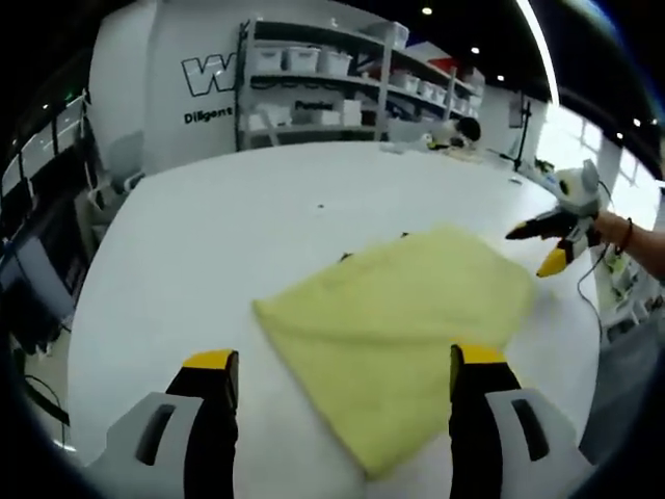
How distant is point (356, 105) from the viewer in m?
2.074

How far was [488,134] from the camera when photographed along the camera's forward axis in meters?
3.772

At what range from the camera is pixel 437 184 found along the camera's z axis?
601mm

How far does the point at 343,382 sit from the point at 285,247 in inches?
7.74

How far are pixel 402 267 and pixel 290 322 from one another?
0.521ft

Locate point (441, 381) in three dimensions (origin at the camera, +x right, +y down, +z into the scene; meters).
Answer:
(0.095, 0.120, 0.159)

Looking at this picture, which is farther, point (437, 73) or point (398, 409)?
point (437, 73)

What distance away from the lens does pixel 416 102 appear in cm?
299.3

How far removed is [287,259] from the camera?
0.282 meters

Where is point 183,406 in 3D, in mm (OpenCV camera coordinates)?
(-56, 57, 49)

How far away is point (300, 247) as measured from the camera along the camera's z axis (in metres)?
0.304

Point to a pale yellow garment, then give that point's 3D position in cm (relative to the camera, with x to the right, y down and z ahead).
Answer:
[405, 332], at (6.8, 8.3, 20.1)

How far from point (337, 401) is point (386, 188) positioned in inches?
18.43

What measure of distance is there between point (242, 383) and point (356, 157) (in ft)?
2.498

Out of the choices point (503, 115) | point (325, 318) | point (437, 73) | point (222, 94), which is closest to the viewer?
point (325, 318)

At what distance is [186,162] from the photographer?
1815 mm

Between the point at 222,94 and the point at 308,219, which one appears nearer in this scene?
the point at 308,219

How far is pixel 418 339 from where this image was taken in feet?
0.638

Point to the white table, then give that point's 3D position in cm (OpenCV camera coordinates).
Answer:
(208,229), at (-21.6, -3.3, 32.4)
